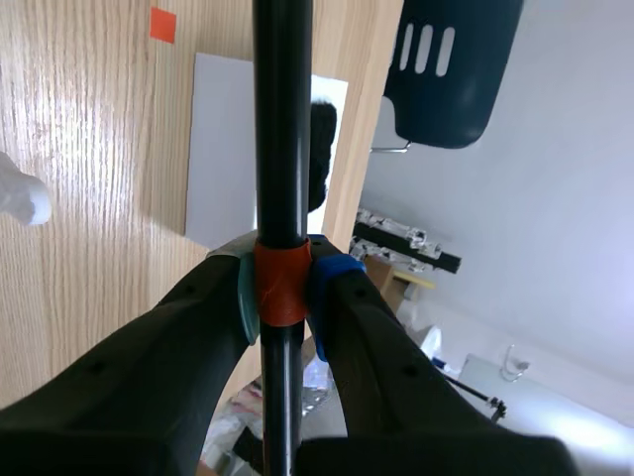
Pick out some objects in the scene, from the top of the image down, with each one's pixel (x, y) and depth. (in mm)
orange square sticker: [162, 23], 265 mm
dark blue plastic chair: [452, 110], 954 mm
black brush: [323, 114], 322 mm
white plastic object: [24, 196], 184 mm
white plastic object: [431, 345], 2229 mm

